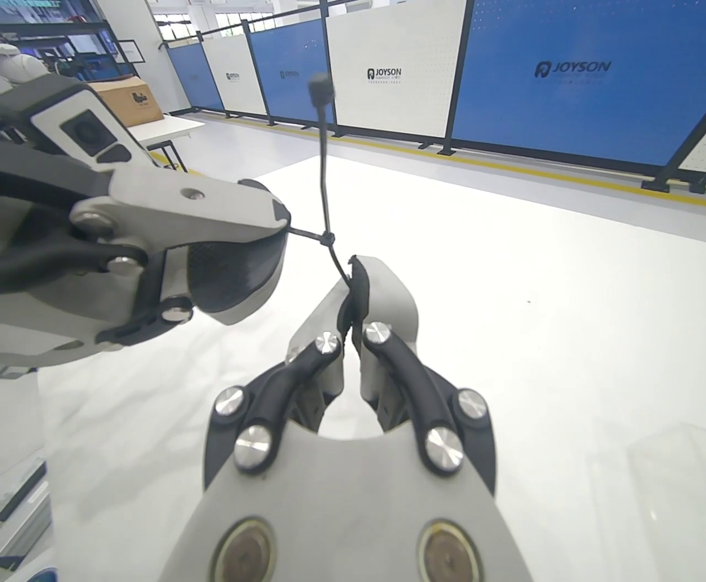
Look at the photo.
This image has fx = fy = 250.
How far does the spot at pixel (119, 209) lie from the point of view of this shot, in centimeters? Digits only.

7.2

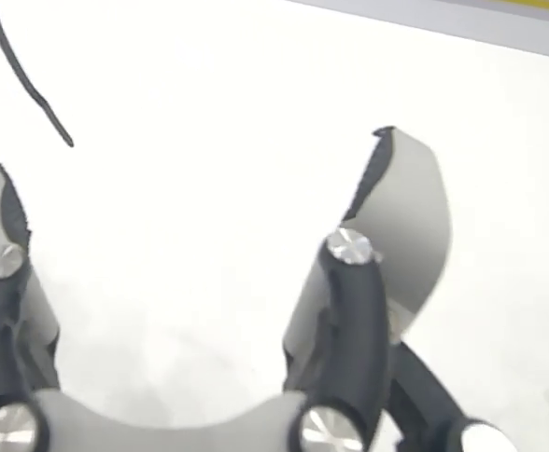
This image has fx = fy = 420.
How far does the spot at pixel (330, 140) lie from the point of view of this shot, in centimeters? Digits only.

31.3

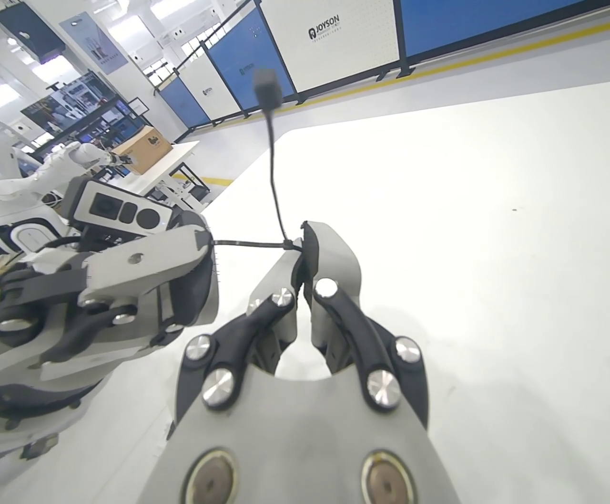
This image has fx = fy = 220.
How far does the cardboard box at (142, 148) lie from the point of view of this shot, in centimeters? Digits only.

143.3

